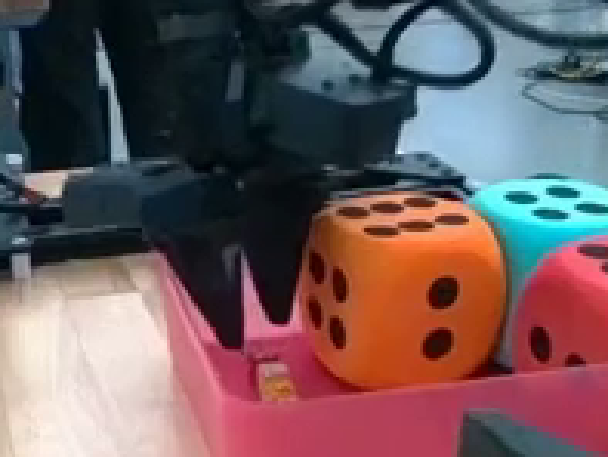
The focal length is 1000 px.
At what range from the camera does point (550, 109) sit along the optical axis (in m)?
4.117

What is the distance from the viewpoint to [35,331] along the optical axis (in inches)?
21.90

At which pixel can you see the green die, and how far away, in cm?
[557,214], 51.8 cm

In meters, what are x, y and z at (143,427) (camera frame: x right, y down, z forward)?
(-0.078, 0.096, 0.473)

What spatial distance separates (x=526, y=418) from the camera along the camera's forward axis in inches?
16.18

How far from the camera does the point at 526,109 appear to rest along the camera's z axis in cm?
411.2

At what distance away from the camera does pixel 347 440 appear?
0.390m

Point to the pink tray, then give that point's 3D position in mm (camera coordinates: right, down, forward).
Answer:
(390,443), at (32, 84, 397)

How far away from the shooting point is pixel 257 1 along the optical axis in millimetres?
439

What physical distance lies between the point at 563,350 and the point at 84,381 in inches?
9.09

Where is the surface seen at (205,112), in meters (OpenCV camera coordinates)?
(-0.045, -0.050, 0.441)

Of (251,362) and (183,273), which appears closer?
(183,273)

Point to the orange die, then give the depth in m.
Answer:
(402, 288), 0.477 m

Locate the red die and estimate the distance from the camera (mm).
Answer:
(594,304), 445 mm

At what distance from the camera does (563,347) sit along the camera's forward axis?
46.0cm

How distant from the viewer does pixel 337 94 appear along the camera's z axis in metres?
0.425

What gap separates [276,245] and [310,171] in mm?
38

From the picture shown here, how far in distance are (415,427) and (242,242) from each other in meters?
0.122

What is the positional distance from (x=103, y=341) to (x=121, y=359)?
0.94 inches
